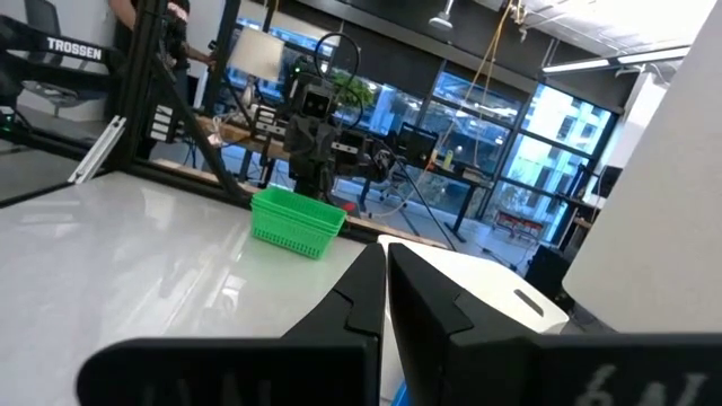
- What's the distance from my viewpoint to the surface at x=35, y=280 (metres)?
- approx. 0.36 metres
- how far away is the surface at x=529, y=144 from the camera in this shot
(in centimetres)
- approx. 441 centimetres
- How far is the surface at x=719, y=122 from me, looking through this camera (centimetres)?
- approx. 24 centimetres
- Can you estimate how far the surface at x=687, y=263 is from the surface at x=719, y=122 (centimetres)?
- approx. 9 centimetres
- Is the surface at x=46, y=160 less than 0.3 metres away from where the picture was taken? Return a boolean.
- false
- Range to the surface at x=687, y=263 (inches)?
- approx. 9 inches
